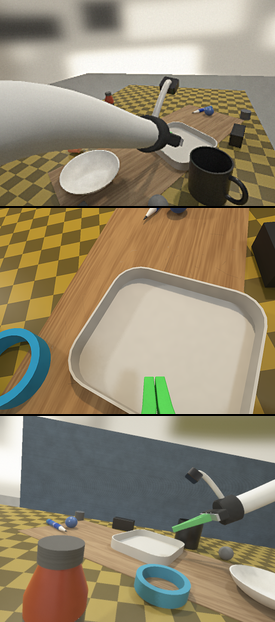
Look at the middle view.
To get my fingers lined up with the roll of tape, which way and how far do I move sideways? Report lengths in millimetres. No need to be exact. 134 left
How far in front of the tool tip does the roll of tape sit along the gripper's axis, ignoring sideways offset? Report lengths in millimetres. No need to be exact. 55
